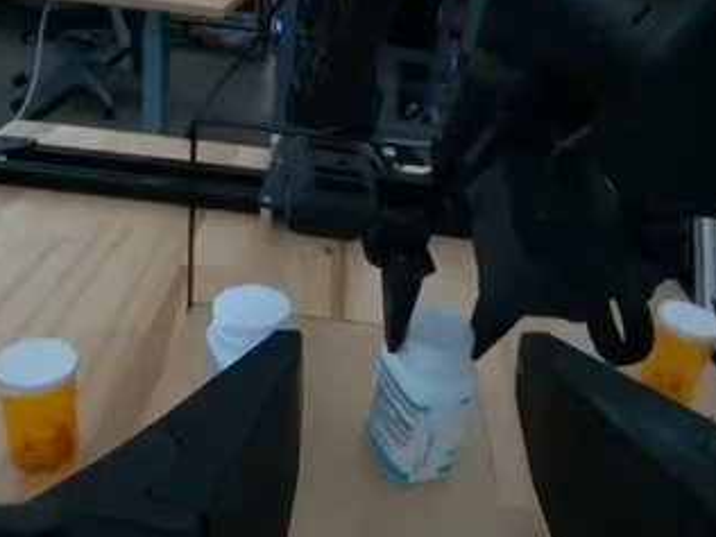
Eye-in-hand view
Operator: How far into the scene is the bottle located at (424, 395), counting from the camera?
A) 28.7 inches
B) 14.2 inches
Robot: B
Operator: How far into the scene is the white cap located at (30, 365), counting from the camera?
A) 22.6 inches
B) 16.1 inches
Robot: B
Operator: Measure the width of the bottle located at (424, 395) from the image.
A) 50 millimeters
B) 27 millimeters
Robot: A
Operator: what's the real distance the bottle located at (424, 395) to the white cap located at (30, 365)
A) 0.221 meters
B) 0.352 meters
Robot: A
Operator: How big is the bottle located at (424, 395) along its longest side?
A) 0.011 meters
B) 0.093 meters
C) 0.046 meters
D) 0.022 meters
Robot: B
